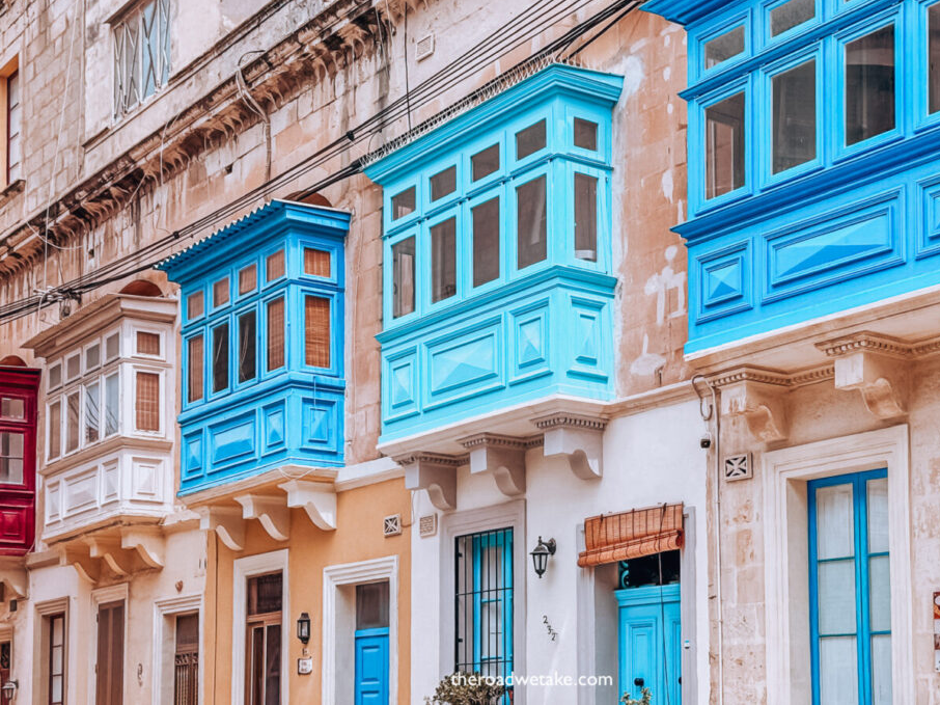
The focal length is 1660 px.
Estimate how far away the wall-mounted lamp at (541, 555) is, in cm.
1288.3
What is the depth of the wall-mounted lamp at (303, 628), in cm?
1560.2
